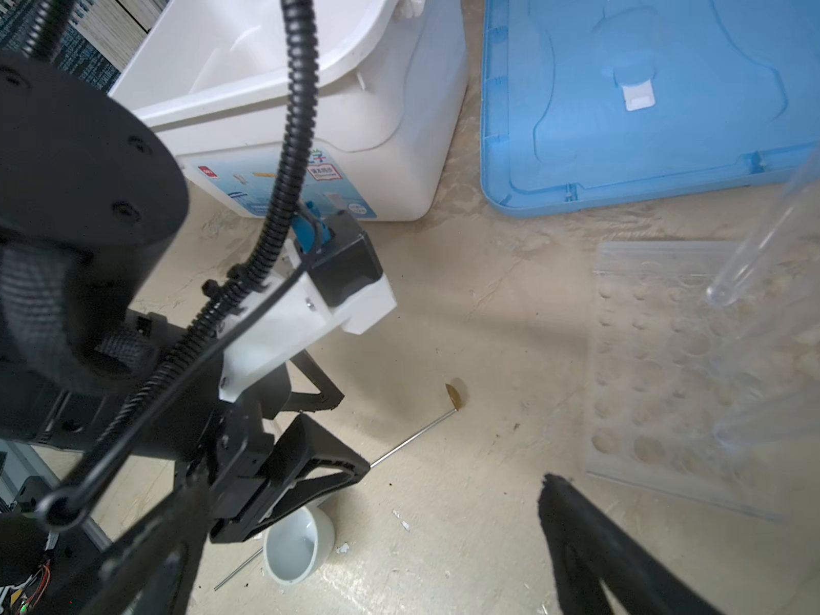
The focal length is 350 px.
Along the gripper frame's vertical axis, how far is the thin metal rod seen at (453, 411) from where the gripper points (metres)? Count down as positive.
+0.094

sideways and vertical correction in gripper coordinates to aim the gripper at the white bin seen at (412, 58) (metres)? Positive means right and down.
[+0.031, -0.123]

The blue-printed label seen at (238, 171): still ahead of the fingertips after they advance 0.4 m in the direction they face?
no

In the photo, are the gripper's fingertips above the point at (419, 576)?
yes

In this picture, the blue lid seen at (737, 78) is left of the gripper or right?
right

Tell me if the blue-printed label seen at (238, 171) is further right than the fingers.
no

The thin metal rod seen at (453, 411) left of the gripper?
no

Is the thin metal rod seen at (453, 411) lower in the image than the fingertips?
no

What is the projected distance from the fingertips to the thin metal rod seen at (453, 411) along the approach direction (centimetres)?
13.2

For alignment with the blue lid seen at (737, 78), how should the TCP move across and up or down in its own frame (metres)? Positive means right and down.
[+0.269, -0.111]

